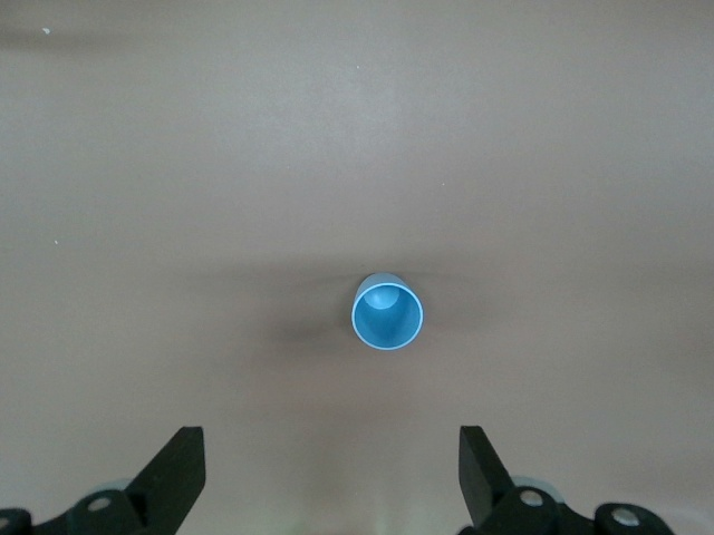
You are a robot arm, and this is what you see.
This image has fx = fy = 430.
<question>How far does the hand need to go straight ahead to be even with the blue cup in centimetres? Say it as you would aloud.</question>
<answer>forty-one centimetres</answer>
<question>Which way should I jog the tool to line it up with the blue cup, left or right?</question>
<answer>right</answer>
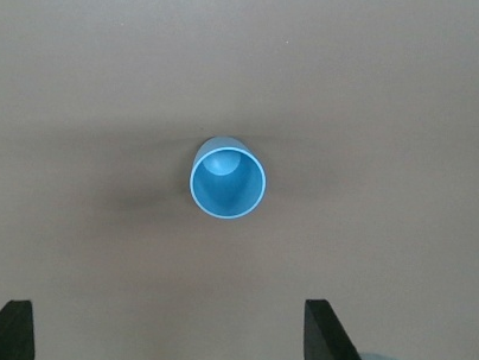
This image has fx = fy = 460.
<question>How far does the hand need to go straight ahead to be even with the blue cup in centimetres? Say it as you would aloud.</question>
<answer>forty centimetres</answer>
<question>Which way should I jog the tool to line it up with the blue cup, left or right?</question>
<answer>right</answer>
